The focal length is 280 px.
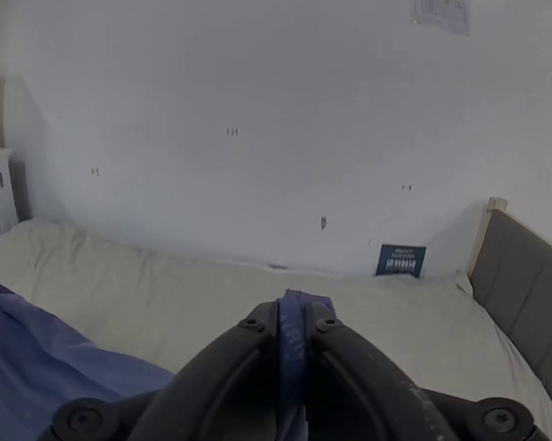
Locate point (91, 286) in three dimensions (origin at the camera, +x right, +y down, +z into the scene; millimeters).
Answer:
(-582, 224, 759)

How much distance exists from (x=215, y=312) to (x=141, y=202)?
579 millimetres

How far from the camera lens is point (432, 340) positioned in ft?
2.083

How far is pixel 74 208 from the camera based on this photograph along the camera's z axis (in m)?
1.145

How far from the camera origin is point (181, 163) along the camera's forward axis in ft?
3.181

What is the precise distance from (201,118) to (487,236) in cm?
107.3

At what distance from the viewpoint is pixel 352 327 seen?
71.3cm

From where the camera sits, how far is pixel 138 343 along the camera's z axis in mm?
600

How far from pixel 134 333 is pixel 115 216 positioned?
65.9cm

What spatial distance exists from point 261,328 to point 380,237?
0.942 meters

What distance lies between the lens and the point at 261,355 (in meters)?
0.081

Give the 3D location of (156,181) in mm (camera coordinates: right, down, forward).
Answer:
(-463, -140, 1012)

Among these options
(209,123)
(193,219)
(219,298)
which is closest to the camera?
(219,298)

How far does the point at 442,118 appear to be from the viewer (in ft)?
2.539

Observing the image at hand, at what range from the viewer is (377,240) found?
0.961 meters

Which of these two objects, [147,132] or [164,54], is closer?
[164,54]

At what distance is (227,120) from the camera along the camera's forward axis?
2.923ft

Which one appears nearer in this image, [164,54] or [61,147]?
[164,54]

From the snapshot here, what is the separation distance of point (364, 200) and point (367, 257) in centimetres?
22.3

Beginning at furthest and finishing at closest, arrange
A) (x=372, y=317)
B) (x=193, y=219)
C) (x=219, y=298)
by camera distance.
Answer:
(x=193, y=219) → (x=219, y=298) → (x=372, y=317)

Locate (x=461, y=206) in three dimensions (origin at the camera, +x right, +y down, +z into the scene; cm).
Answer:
(66.9, -3.5, 86.8)

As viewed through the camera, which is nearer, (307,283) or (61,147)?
(307,283)

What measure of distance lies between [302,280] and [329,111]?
22.33 inches
